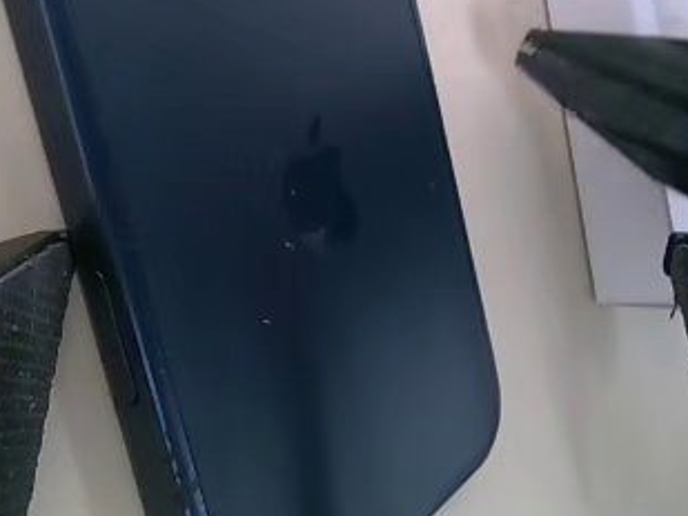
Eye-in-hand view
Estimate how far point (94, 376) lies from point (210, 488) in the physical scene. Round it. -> 2 cm
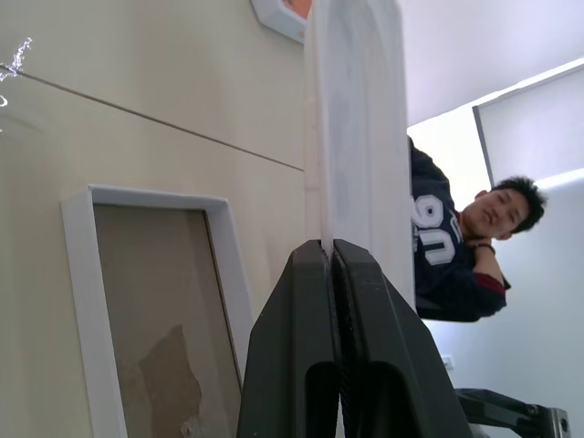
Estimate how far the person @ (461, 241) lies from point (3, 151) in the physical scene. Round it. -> 97 cm
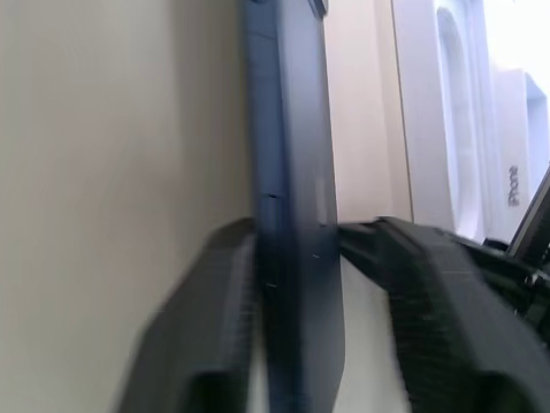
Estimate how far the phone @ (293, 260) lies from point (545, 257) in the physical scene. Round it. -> 15 cm
